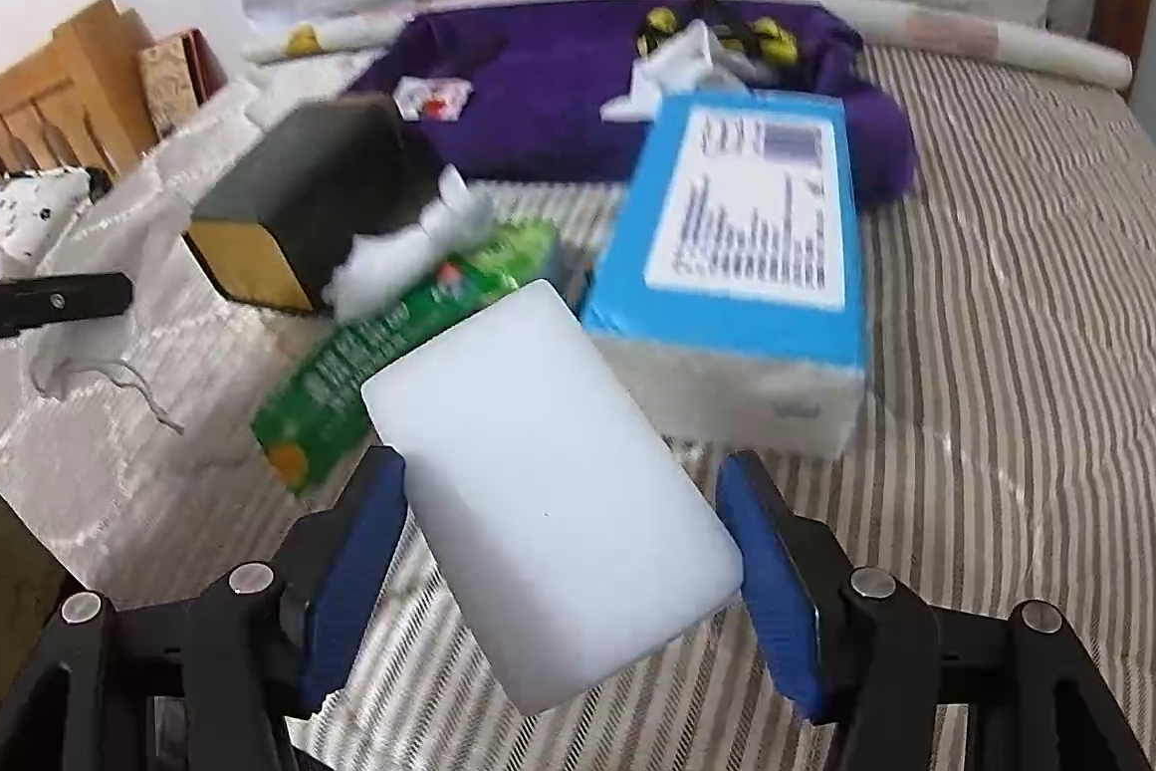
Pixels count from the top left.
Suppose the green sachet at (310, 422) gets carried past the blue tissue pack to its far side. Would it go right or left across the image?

Right.

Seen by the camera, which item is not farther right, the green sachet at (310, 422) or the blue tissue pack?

The green sachet.

